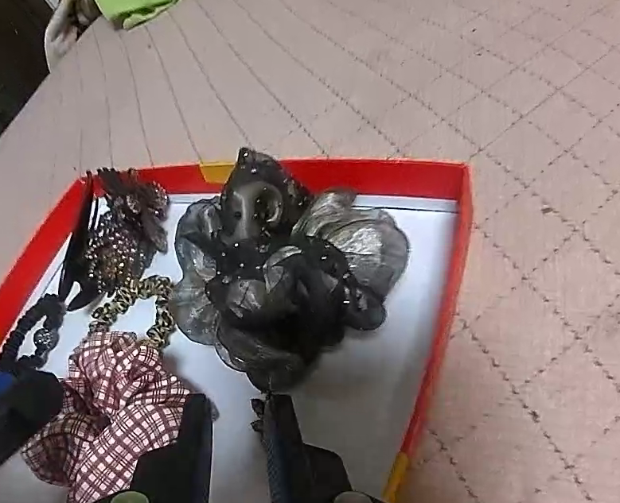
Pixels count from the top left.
bed (x, y) = <599, 92>
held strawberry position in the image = Not in view.
the point at <323, 265> depth (from camera) = 17.0 centimetres.
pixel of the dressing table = Not in the image.
spatial distance the point at <161, 433> to the point at <606, 270> = 19.0 centimetres.
